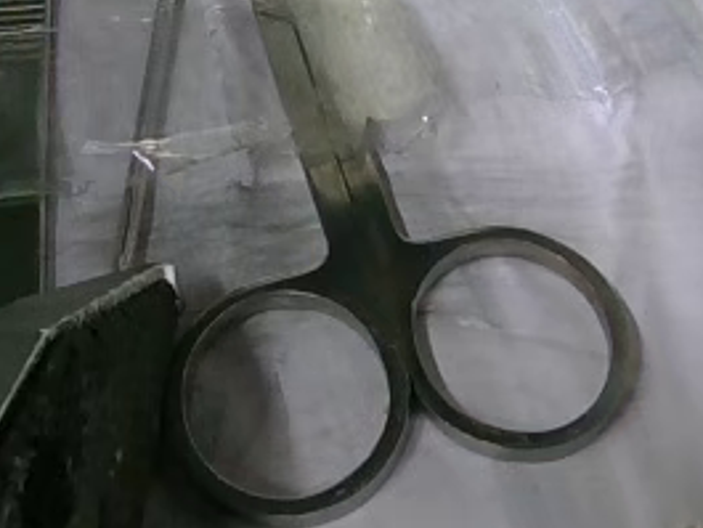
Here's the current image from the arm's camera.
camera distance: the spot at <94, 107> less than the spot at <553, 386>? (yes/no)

No

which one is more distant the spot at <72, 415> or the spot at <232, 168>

The spot at <232, 168>

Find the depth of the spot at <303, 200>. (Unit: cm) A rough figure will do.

11 centimeters

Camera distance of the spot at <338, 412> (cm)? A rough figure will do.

10 centimeters

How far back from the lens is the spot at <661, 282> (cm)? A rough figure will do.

10 centimeters

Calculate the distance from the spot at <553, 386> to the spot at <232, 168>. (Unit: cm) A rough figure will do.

4 centimeters

